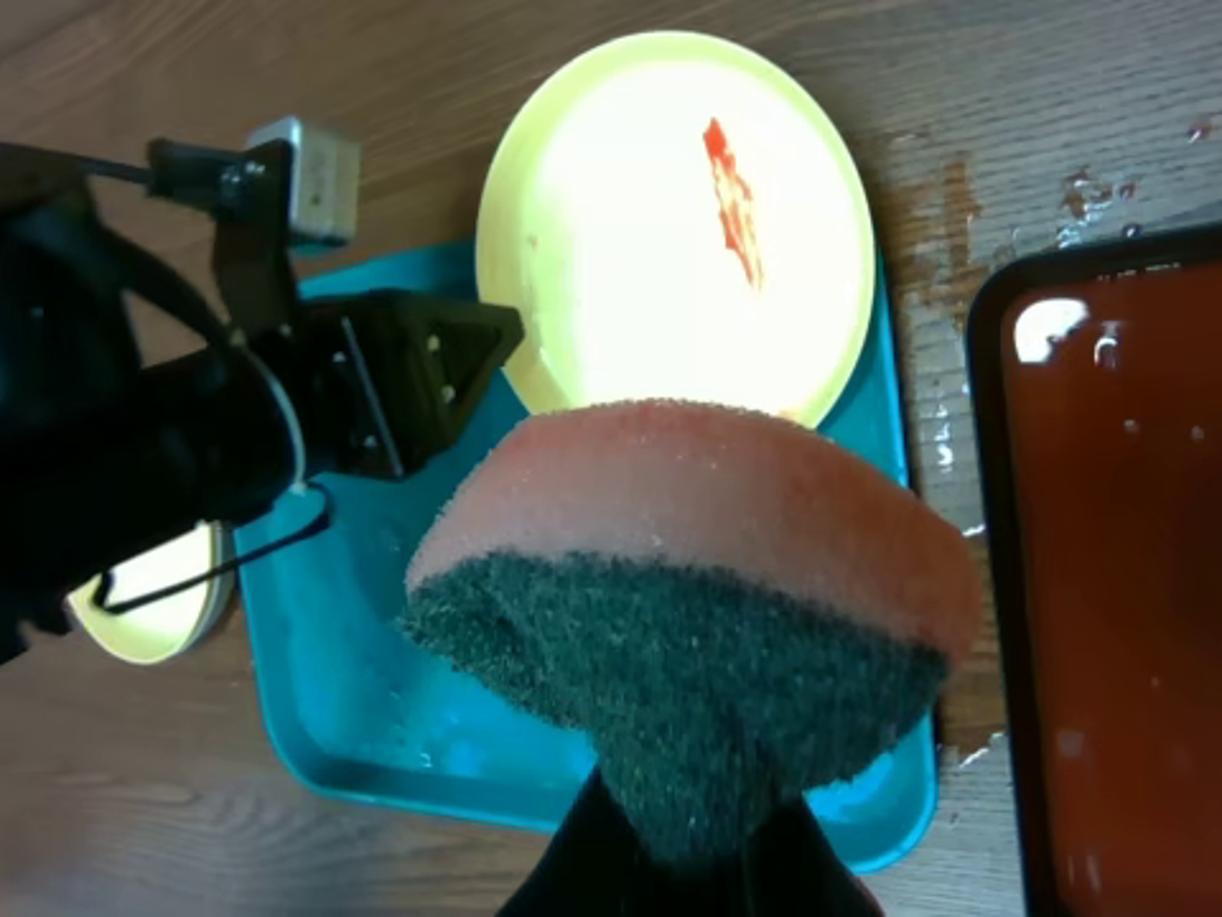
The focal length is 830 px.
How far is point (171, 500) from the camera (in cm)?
26.0
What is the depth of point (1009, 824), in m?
0.34
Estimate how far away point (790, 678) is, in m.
0.07
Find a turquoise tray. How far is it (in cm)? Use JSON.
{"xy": [393, 729], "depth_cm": 48.7}
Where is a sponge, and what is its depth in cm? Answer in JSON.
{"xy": [686, 582], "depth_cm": 6.3}
